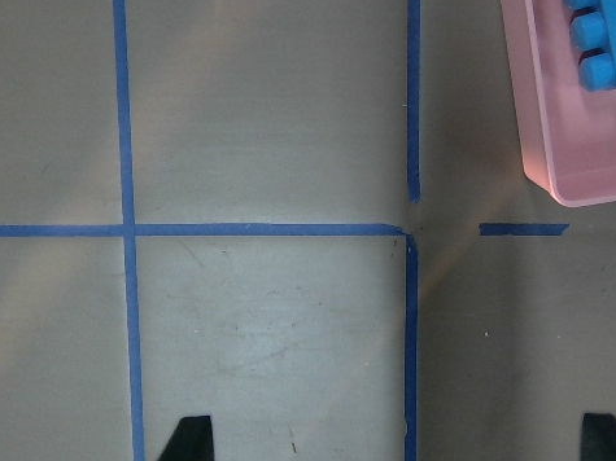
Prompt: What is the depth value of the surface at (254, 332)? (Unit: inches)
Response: 20.8 in from the camera.

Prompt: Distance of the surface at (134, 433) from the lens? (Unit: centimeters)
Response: The depth is 55.4 cm.

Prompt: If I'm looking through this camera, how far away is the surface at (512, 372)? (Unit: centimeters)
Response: Maybe 51.1 cm.

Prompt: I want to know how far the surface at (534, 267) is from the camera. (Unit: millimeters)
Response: Approximately 495 mm.

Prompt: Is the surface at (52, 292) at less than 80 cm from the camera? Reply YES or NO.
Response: YES

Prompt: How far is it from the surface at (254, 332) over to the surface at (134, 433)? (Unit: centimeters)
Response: Close to 14.4 cm.

